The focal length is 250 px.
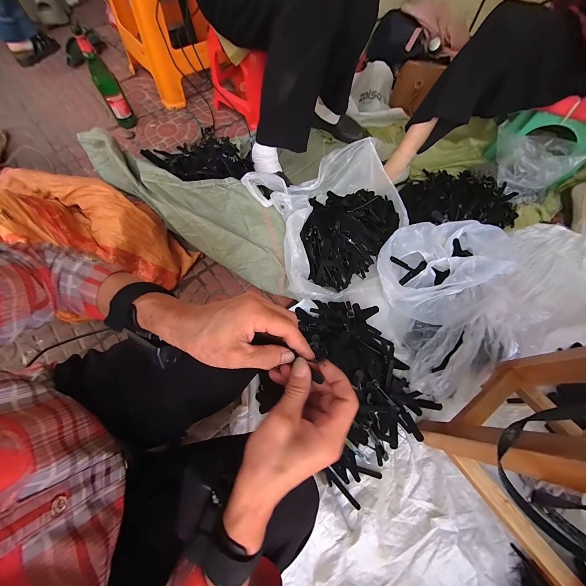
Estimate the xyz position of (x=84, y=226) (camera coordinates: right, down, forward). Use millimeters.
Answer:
(-522, -168, 620)

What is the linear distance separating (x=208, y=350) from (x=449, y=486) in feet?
1.93

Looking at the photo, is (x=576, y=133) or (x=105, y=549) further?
(x=576, y=133)

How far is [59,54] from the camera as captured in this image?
1.10m

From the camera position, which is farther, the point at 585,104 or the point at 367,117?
the point at 367,117

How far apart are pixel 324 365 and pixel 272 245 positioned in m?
0.48

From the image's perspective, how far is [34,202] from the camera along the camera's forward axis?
54.6cm

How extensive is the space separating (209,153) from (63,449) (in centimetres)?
84.2

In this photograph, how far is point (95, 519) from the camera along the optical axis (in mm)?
214

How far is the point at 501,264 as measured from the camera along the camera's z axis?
1.938 ft

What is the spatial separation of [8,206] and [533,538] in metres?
1.10

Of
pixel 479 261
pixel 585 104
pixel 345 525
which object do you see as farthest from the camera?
pixel 585 104

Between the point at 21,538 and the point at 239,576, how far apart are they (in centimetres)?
15.3

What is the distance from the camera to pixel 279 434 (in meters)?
0.19

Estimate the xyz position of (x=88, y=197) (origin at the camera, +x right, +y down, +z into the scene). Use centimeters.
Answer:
(-48.0, -22.3, 57.9)

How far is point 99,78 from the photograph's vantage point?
784mm

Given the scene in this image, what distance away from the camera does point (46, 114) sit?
38.88 inches

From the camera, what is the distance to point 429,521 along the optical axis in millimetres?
465

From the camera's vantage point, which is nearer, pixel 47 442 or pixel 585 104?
pixel 47 442

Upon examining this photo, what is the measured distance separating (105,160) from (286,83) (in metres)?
0.52

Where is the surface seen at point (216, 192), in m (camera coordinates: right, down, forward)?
(-0.202, -0.265, 0.653)

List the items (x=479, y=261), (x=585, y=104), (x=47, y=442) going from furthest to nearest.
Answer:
(x=585, y=104) > (x=479, y=261) > (x=47, y=442)

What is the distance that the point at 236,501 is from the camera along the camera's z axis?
0.629 ft
